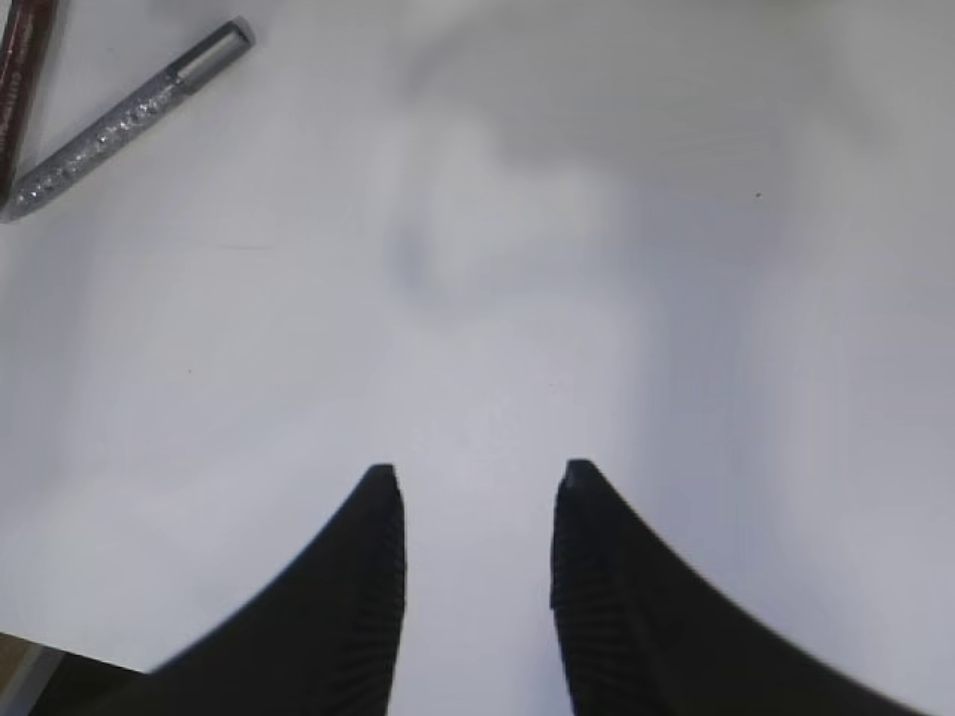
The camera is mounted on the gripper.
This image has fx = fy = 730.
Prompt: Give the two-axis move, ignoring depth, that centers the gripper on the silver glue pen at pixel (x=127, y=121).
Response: 5 inches left / 1 inch up.

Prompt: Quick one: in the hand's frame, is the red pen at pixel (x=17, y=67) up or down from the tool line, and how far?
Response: Move the gripper 2 inches up.

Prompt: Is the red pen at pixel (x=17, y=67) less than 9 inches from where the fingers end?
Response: No.

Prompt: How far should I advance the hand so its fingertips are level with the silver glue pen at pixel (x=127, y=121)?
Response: 8 inches.

